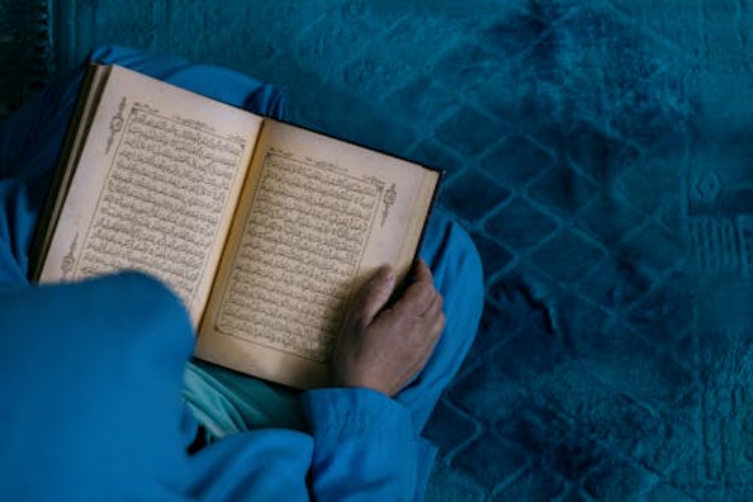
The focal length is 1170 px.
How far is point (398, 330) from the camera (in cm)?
107.8
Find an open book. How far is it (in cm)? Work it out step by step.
Location: (228, 219)
Endpoints: (62, 162), (402, 276)
Size in the image = sqrt((402 - 62)^2 + (276 - 162)^2) = 359 px
Actual size: about 33.0 cm
Depth = focal length * actual size / size in the image = 1170 * 33.0 / 359 = 107.5 cm
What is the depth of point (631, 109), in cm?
144.5
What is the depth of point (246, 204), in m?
1.085
